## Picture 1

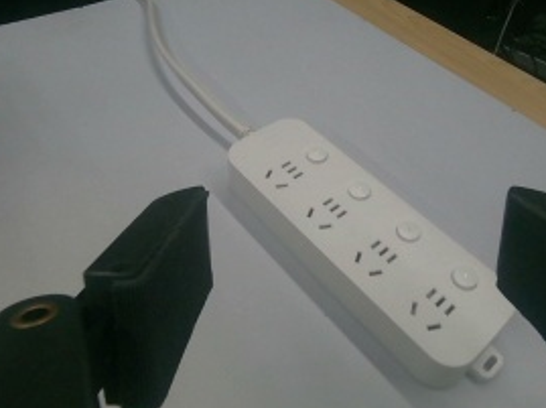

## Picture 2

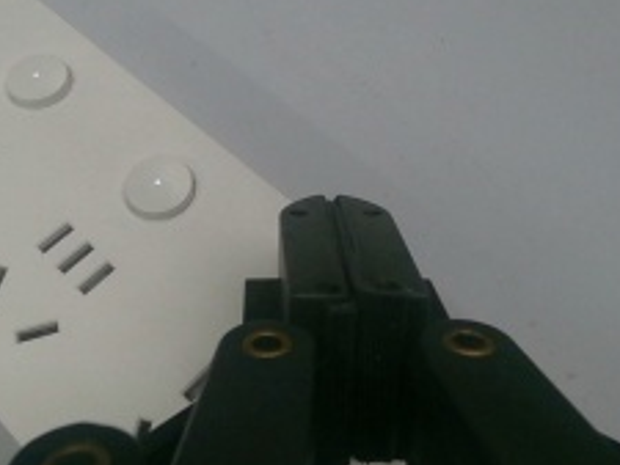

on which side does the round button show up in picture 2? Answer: left
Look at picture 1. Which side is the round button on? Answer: right
